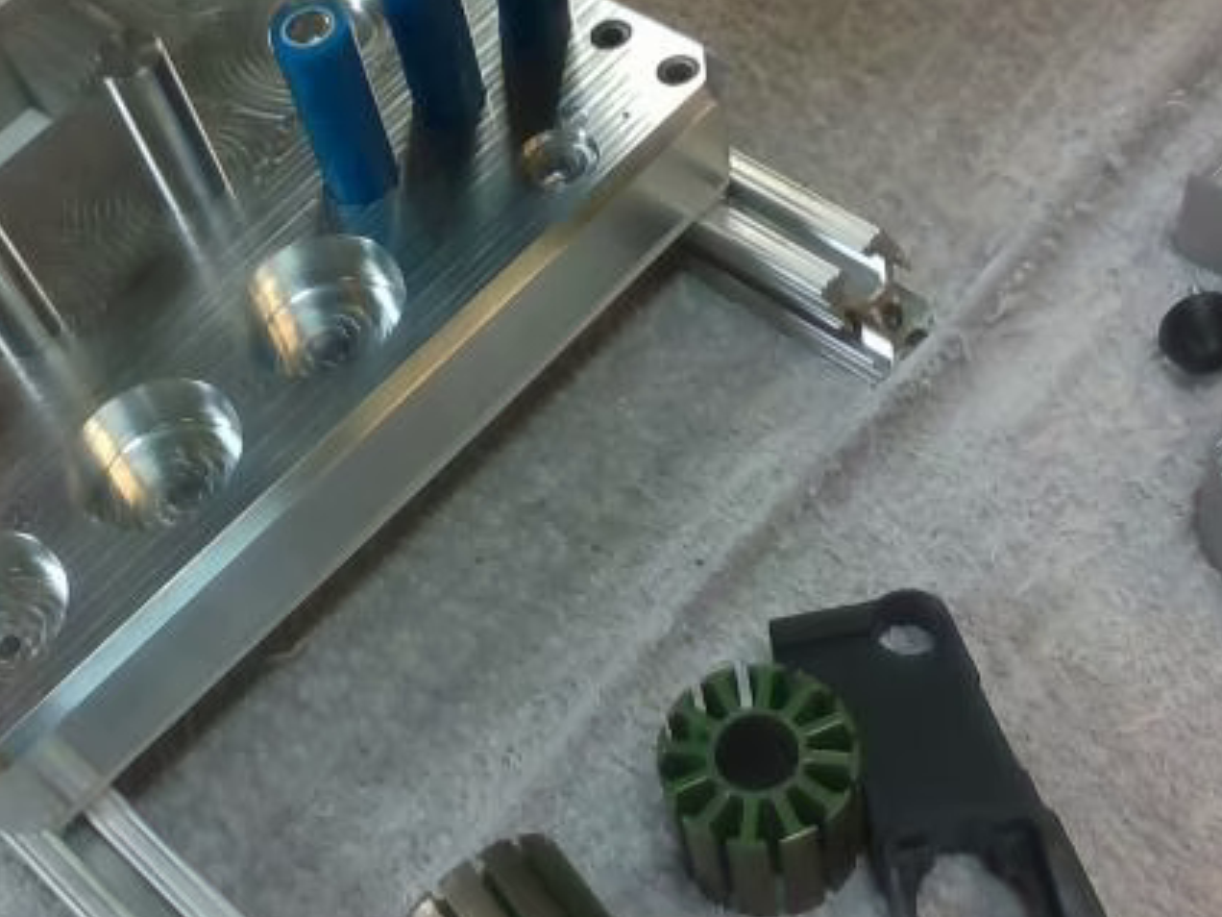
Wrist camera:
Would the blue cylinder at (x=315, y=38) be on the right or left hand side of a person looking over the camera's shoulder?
Left
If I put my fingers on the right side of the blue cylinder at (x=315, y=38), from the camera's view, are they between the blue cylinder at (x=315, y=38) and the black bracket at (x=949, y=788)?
Yes
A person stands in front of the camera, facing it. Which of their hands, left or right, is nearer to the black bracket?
Left
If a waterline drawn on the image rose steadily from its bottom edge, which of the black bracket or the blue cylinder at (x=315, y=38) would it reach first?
The black bracket
